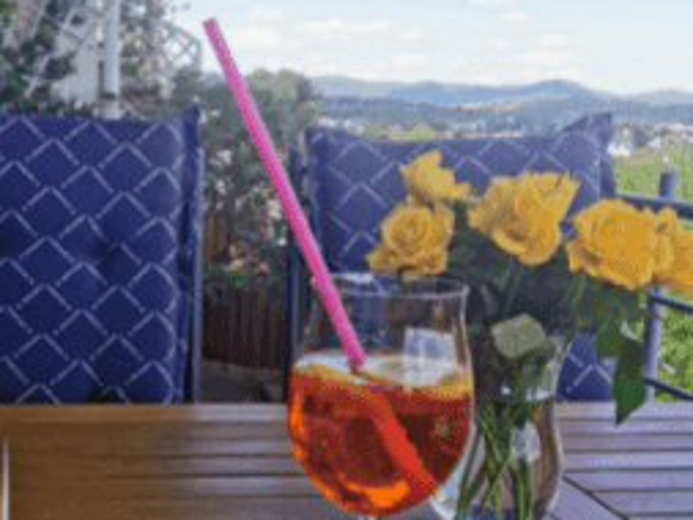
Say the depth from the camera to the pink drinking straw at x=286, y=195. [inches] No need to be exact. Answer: Around 26 in.
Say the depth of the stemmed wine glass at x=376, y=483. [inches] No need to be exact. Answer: Around 26 in.
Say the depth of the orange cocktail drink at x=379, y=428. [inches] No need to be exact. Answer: Around 25 in.
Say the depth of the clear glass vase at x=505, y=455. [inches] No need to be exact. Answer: Around 33 in.
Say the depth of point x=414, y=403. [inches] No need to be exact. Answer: Around 25 in.
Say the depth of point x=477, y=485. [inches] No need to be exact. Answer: Around 33 in.
